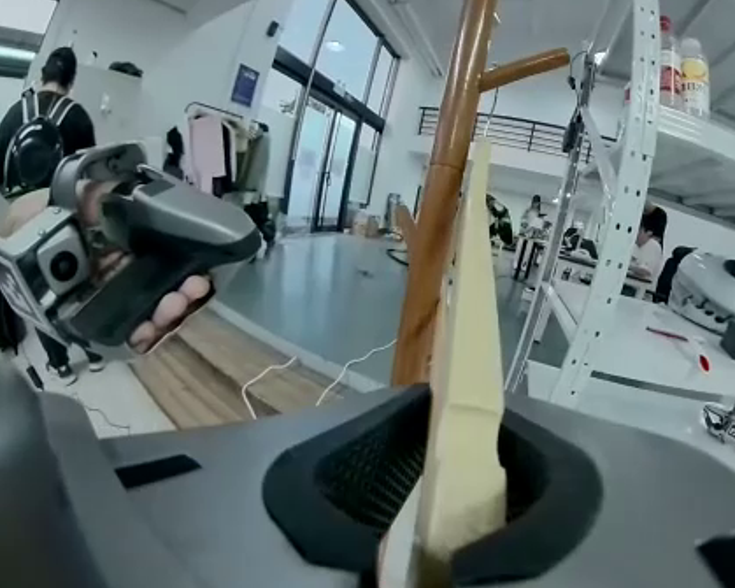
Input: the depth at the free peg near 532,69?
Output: 5.5 in
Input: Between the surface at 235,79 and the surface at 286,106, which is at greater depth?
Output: the surface at 286,106
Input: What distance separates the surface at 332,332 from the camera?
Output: 73.1 in
